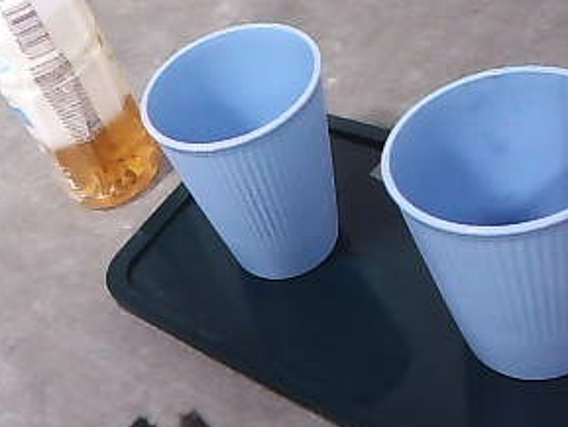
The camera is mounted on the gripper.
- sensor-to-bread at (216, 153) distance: no bread visible
- pixel (185, 16) or pixel (547, 111) in front: pixel (547, 111)
- measured depth of the tray at (344, 357): 40.6 centimetres
- more distant of pixel (454, 323) / pixel (372, 4): pixel (372, 4)
